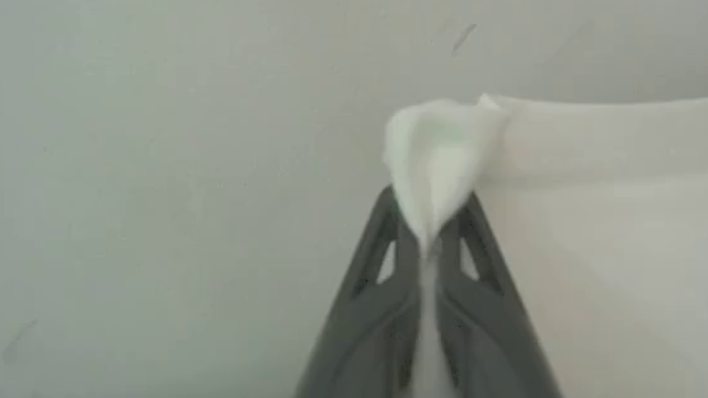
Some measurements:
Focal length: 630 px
> Find the depth of pixel (x=290, y=23). Measure in cm. No need to be exact. Digits only.
22
> Nearer to camera: pixel (x=65, y=295), or pixel (x=137, y=45)?
pixel (x=137, y=45)
> What distance separates pixel (x=20, y=109) from the camera (cm)? No need to be exact. Digits only.
23
> how far away is pixel (x=561, y=12) from the camera in this shot
Measure in cm. No need to be exact. Digits only.
23
> I want to know how far pixel (x=111, y=68) is from the camera. Measure in cm. No need to be exact. Digits only.
22
> Checking: how far is pixel (x=109, y=54) from my camera right now (cm)? No need to be exact. Digits only.
22
> Distance between pixel (x=20, y=109) and pixel (x=109, y=54) please
Measure in cm. No need to be exact. Digits only.
4
